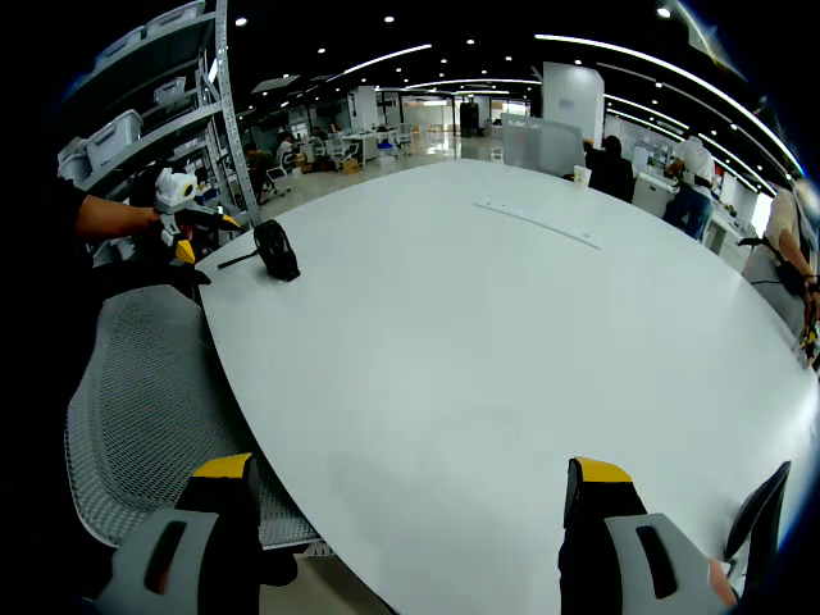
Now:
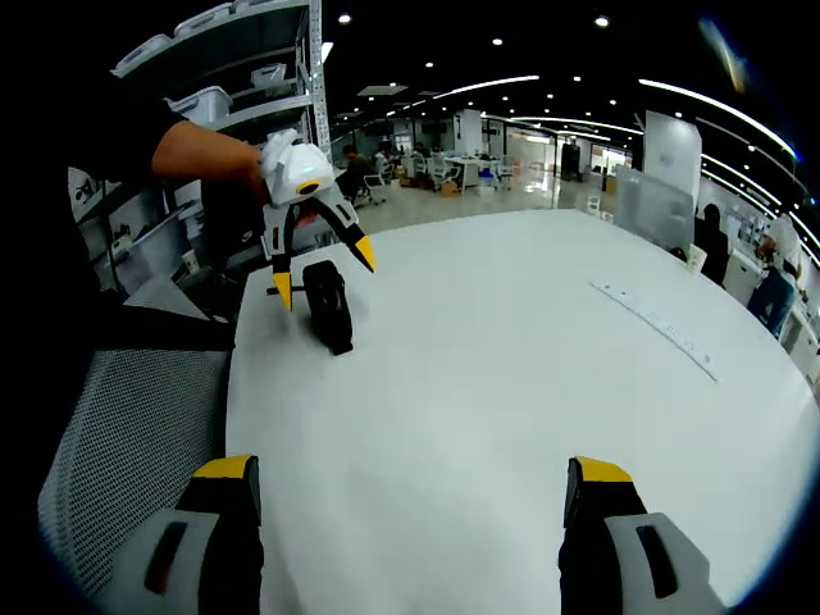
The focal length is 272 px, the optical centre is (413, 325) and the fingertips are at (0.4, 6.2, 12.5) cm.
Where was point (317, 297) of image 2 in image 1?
[270, 246]
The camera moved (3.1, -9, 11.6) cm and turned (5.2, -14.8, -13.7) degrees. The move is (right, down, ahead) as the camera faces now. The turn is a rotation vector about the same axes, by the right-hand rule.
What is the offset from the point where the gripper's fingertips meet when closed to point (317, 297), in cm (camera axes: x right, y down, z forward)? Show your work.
Same point in image 1: (270, 246)
Lens distortion: too large to triangulate
Depth by eye: about 31.9 cm
Right of the camera: about -11.9 cm
Down from the camera: about -3.4 cm
From the fingertips = (right, down, depth) - fingertips = (-11.9, -3.4, 31.9) - (0.4, 6.2, 12.5) = (-12.3, -9.6, 19.4) cm
Between the fingers? no
